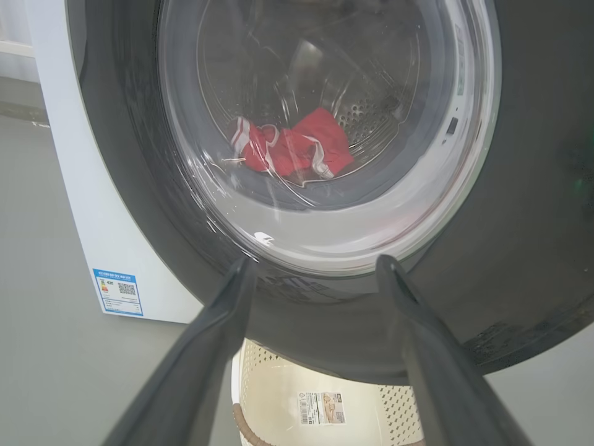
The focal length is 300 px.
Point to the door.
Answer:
(568, 186)

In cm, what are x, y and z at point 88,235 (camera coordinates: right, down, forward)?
(-31.4, 1.9, 46.4)

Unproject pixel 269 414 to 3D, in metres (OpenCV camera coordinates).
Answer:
(-0.045, 0.313, 0.493)

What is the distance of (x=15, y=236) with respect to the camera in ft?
2.281

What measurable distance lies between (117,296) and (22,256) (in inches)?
11.98

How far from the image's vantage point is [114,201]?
42.3cm

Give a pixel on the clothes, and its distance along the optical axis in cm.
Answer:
(291, 149), 45.5 cm

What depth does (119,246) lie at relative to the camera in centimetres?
47.6

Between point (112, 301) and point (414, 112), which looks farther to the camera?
point (112, 301)

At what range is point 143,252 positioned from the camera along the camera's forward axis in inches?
18.88

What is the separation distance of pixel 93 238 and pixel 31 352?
24.2 cm

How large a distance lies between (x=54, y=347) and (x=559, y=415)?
3.180 feet

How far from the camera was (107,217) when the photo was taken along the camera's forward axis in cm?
44.1

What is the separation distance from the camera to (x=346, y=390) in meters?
0.544

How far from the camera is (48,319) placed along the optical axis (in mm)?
562

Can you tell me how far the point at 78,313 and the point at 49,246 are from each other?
8.62 inches

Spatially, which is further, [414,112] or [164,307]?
[164,307]

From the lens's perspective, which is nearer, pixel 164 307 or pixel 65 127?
pixel 65 127

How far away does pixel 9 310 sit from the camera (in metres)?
0.562
